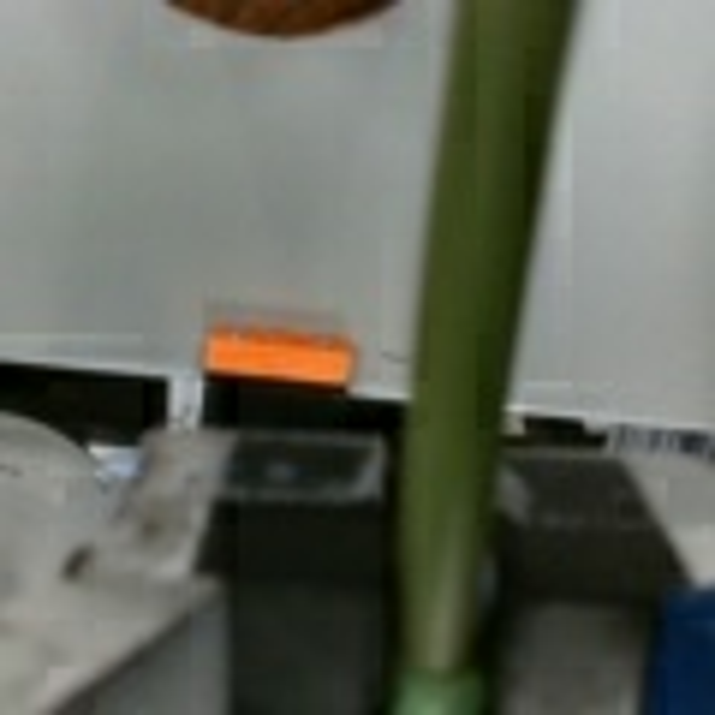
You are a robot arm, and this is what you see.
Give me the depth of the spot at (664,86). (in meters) It's about 0.331 meters away.
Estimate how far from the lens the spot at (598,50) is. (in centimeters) Looks like 32.6 centimeters.
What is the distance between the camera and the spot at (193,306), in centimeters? 36.4 centimeters or so.
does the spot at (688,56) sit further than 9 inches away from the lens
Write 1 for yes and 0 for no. 1
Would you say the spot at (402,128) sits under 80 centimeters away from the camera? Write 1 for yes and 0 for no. 1
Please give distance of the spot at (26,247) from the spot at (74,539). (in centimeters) The distance is about 17.6 centimeters.
